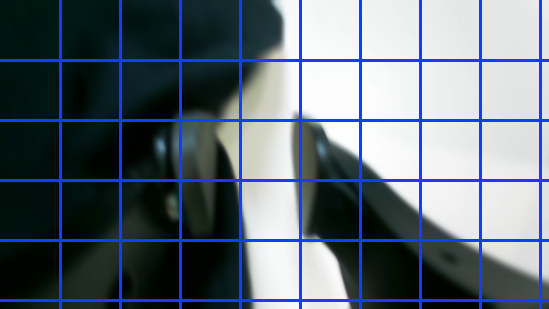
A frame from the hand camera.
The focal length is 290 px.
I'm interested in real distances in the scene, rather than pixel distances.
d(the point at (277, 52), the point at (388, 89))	73 millimetres
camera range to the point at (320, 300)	174 millimetres
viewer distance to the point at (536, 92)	224 millimetres
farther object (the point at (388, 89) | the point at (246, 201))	The point at (388, 89)
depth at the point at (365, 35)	179 millimetres
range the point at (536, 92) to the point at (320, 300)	213 millimetres
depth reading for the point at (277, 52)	163 millimetres
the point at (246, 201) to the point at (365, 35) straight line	120 millimetres
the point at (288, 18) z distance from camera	164 millimetres
